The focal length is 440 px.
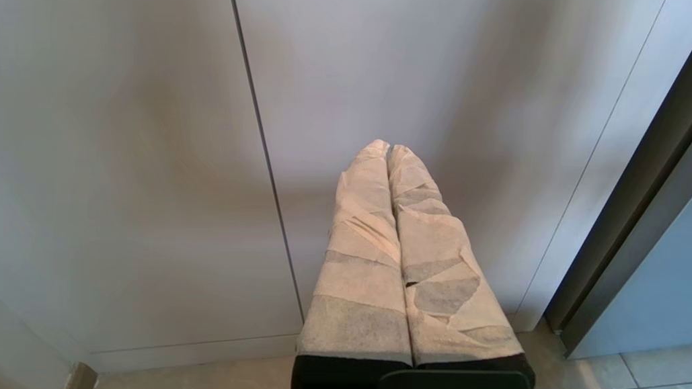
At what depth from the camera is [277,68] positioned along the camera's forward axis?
481 millimetres

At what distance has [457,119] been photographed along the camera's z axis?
56.6 centimetres

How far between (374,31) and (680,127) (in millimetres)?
464

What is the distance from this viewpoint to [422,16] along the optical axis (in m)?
0.455

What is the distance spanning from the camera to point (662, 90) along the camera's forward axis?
570 millimetres

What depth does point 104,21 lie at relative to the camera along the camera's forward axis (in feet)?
1.381

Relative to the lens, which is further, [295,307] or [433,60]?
[295,307]

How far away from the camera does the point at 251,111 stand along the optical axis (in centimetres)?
52.0

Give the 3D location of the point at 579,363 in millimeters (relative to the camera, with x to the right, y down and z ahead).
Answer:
(543, 395, 1029)

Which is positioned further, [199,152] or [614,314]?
[614,314]

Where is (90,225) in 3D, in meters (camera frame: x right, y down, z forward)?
(-0.369, 0.044, 0.637)

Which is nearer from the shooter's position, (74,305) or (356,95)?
(356,95)

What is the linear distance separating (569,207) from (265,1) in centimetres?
58.5

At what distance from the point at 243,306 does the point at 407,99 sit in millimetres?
540

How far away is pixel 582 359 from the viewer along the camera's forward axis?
40.73 inches

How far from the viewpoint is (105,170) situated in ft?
1.847

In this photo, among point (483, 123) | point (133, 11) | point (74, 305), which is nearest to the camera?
point (133, 11)

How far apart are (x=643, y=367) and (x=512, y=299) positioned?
0.374m

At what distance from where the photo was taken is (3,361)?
78.4 cm

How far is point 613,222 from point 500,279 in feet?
0.760

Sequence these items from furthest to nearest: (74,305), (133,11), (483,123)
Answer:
1. (74,305)
2. (483,123)
3. (133,11)

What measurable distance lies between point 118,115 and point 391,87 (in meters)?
0.317

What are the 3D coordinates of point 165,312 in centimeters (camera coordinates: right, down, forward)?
(-34.5, 22.6, 84.8)
